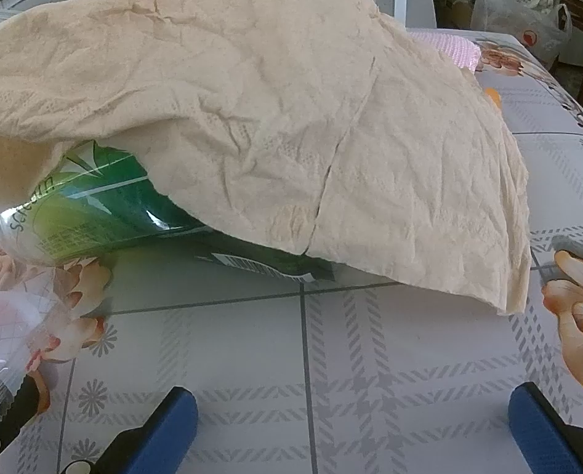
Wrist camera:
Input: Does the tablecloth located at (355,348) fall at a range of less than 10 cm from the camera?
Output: Nope
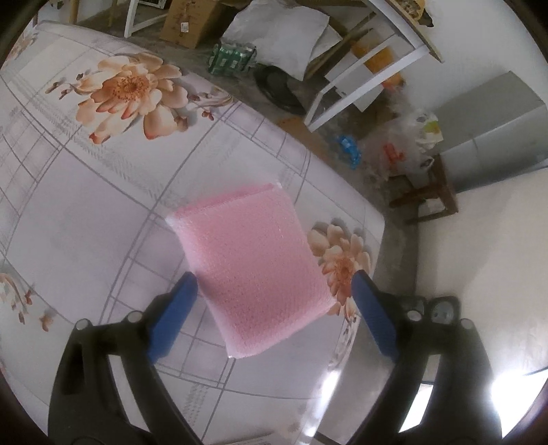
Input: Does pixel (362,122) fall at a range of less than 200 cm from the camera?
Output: Yep
